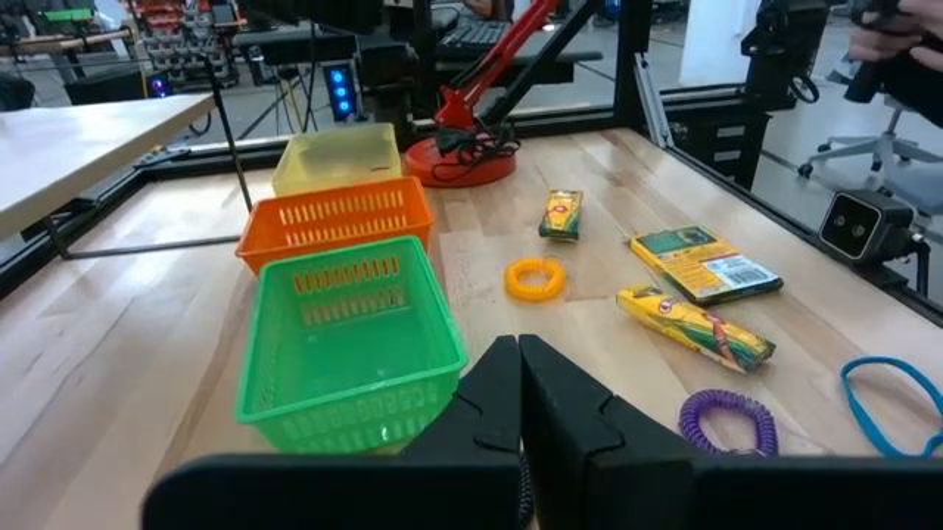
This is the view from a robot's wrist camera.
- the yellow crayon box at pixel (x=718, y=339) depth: 0.290 m
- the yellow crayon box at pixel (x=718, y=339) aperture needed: 0.026 m
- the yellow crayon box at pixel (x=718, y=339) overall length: 0.097 m
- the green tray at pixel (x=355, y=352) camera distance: 0.335 m
